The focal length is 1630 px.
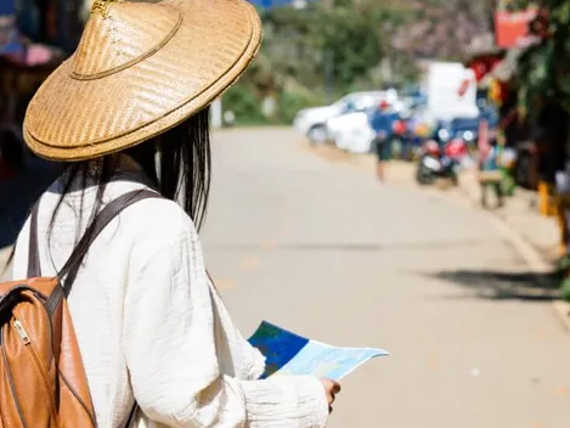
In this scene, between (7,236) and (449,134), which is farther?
(449,134)

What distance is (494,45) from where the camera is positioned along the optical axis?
76.0 feet

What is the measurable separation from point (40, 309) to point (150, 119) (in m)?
0.41

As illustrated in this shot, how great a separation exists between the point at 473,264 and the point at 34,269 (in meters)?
14.4

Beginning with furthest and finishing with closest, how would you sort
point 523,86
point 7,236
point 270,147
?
point 270,147 > point 7,236 > point 523,86

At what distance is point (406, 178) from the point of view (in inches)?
1426

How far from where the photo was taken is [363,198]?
28551mm

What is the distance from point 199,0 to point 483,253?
15482 mm

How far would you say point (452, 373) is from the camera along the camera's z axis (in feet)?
32.5

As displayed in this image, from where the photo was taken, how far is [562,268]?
599 inches

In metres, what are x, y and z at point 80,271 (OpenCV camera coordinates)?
(-0.37, 0.10, 2.91)

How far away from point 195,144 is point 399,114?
42.5m

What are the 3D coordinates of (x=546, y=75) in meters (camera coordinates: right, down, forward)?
(2.13, -1.12, 13.23)

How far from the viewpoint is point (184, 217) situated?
289 centimetres

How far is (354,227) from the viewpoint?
21755 millimetres

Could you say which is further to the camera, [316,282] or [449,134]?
[449,134]

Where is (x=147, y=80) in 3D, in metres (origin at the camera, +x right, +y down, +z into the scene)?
(-0.25, -0.24, 3.00)

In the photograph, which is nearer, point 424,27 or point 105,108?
point 105,108

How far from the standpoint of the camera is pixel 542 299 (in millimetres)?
13976

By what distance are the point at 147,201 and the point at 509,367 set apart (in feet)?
24.7

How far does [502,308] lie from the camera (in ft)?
43.6

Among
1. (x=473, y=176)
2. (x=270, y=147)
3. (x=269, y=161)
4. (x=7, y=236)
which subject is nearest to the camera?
(x=7, y=236)

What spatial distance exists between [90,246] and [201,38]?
47 centimetres
